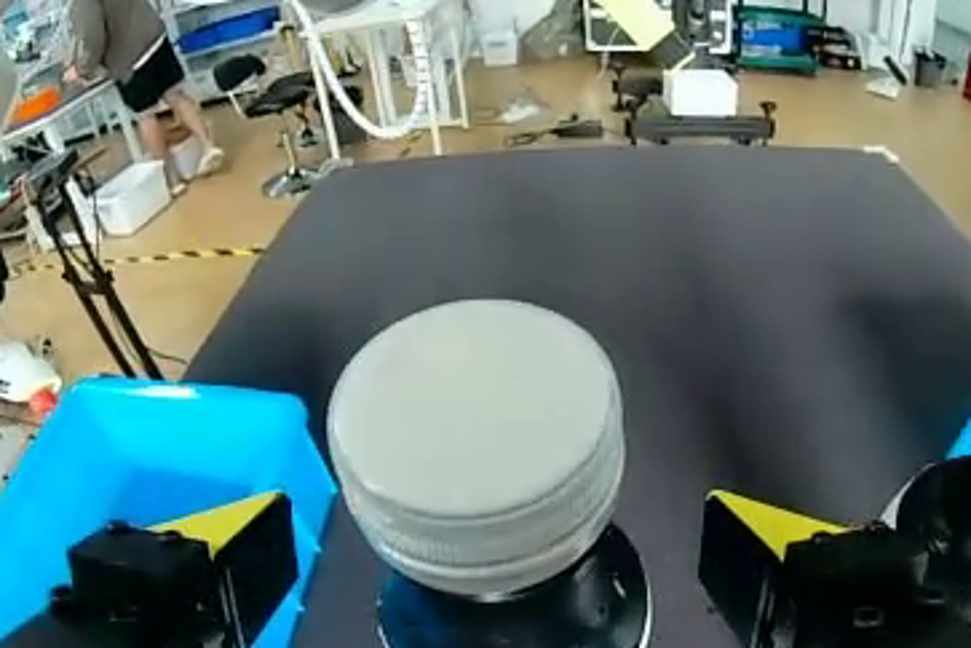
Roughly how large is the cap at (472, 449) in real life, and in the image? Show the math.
Physical span ≈ 3.7 cm
Endpoints: (340, 482), (621, 412)
Span in pixels = √((621 - 340)² + (482 - 412)²) = 290 px
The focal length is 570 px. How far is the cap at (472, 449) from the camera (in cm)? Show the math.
Distance = focal length × physical span / span in pixels = 570 × 3.7 / 290 = 7.3 cm
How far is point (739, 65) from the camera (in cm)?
329.3
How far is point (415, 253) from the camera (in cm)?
46.1
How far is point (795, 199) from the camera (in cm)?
49.3
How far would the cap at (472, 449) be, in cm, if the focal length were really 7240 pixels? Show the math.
Distance = focal length × physical span / span in pixels = 7240 × 3.7 / 290 = 92.4 cm
